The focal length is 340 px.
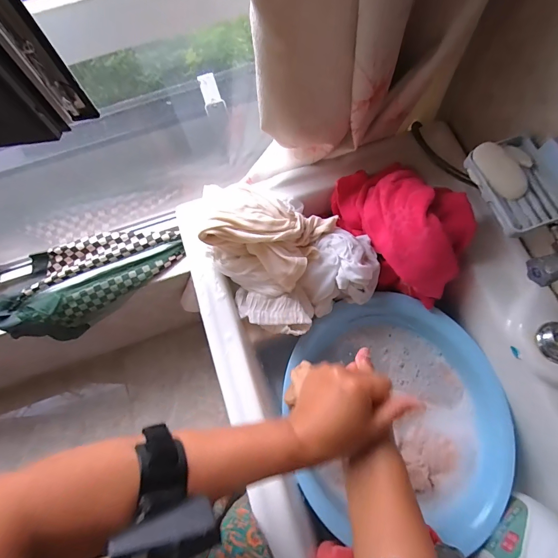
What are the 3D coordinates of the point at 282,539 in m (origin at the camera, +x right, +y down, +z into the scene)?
(0.005, 0.333, 0.440)

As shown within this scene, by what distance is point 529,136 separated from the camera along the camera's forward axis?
45.8 cm

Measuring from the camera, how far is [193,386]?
1.249 m

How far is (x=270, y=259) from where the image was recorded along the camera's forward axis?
0.499m

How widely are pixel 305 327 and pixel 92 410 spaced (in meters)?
1.173

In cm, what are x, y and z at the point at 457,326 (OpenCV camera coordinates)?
(31.2, 8.3, 60.4)

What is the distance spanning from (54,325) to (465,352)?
933 millimetres

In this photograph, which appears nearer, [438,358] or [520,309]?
[520,309]

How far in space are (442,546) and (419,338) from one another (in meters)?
0.302

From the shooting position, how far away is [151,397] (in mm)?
1284

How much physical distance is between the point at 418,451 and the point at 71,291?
33.31 inches

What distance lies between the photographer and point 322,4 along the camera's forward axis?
35.8 cm

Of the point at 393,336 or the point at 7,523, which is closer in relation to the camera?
the point at 7,523

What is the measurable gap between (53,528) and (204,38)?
1189 mm

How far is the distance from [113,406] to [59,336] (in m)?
0.493

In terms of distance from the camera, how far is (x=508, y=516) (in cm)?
48.9

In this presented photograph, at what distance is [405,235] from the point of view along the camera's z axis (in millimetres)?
497

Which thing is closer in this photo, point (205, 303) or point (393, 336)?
point (205, 303)

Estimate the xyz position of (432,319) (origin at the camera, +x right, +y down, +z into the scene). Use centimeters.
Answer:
(27.7, 7.4, 62.5)

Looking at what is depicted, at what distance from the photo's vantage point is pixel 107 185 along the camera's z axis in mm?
1133

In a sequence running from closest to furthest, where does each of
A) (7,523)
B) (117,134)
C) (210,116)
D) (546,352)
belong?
(7,523)
(546,352)
(210,116)
(117,134)

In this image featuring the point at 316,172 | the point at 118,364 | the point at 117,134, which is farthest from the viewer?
the point at 118,364

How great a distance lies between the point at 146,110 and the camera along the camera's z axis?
103.3 centimetres
